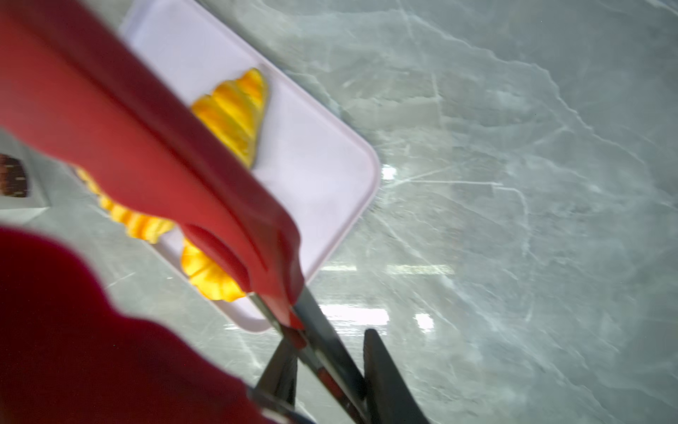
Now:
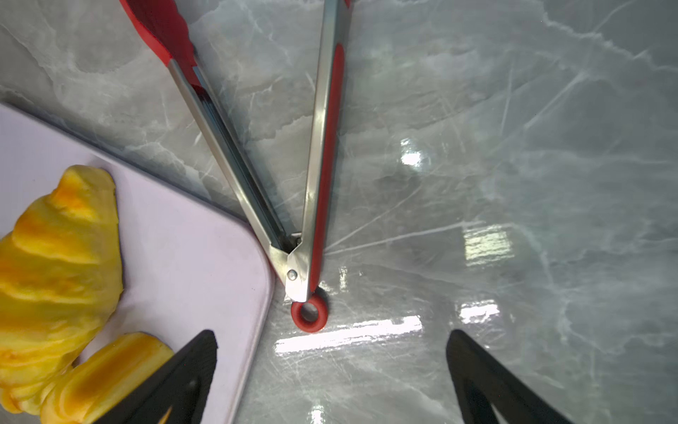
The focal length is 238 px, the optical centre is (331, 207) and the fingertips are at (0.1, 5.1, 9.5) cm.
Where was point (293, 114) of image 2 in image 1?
[417, 93]
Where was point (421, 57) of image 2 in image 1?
[497, 89]
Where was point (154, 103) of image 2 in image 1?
[320, 50]
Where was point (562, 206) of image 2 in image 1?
[540, 186]
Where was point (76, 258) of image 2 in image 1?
[248, 130]
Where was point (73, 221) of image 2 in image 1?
[252, 105]
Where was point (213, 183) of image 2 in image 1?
[347, 116]
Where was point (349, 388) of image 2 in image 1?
[400, 267]
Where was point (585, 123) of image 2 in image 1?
[561, 150]
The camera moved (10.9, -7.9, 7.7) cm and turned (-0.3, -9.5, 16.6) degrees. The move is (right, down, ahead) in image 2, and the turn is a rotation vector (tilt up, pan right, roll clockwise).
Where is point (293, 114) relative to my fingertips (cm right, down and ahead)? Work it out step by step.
In image 1: (417, 93)
Lens distortion: small
Without the rotation = (417, 93) rotated by (0.3, 9.5, -16.6) degrees = (424, 57)
Shift in x = 424 - 293 = 131 px
Pixels from centre = 424 - 331 = 93 px
Depth = (focal length * move right - pixels from centre * move ahead) / shift = (238 * 10.9 - 93 * 7.7) / 131 = (2594.2 - 716.1) / 131 = 1878.1 / 131 = 14.3 cm
Right of the camera: about -2.3 cm
Down from the camera: about -5.2 cm
From the fingertips = (right, down, depth) - fingertips = (-2.3, -5.2, 14.3) - (0.1, 5.1, 9.5) = (-2.4, -10.3, 4.8) cm
Between the fingers? no
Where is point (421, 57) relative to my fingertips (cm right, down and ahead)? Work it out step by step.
In image 1: (497, 89)
Lens distortion: small
Without the rotation = (497, 89) rotated by (0.3, 9.5, -16.6) degrees = (515, 17)
Shift in x = 515 - 421 = 94 px
Pixels from centre = 515 - 331 = 184 px
Depth = (focal length * move right - pixels from centre * move ahead) / shift = (238 * 10.9 - 184 * 7.7) / 94 = (2594.2 - 1416.8) / 94 = 1177.4 / 94 = 12.5 cm
Right of the camera: about 4.7 cm
Down from the camera: about -7.4 cm
From the fingertips = (right, down, depth) - fingertips = (4.7, -7.4, 12.5) - (0.1, 5.1, 9.5) = (4.6, -12.5, 3.0) cm
Between the fingers? no
